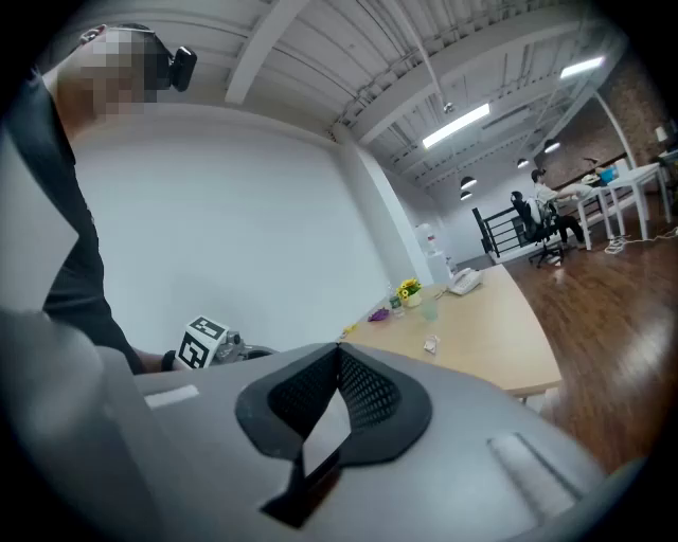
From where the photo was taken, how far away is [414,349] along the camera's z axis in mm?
549

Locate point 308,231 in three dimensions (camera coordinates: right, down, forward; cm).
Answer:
(-23.1, -27.3, 115.0)

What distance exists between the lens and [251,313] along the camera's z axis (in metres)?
0.739

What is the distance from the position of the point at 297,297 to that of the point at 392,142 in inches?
126.13

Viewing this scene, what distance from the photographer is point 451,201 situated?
5.017 m

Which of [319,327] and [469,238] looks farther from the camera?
[469,238]

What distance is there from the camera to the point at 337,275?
120.7cm

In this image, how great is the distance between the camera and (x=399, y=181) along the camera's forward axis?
3370 millimetres

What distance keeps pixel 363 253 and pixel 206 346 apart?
4.699 ft

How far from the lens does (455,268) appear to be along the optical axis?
3080mm

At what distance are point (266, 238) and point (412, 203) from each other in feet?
11.750

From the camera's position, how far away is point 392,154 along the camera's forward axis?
112.76 inches

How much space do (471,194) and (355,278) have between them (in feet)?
20.724

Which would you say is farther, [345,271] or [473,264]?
[473,264]

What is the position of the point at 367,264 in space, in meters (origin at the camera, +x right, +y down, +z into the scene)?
(0.254, -0.040, 1.497)

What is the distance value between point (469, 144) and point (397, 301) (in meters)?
5.304

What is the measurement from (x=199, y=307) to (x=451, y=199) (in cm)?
709.5

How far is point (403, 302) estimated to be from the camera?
1.069 m

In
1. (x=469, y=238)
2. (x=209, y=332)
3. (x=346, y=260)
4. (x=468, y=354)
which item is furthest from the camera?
(x=469, y=238)

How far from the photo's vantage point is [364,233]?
64.59 inches

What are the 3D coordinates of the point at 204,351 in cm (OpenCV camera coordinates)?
(-19.1, 11.9, 17.1)

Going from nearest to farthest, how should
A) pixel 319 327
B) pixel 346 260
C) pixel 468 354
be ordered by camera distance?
pixel 468 354 → pixel 319 327 → pixel 346 260

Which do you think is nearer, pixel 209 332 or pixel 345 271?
pixel 209 332
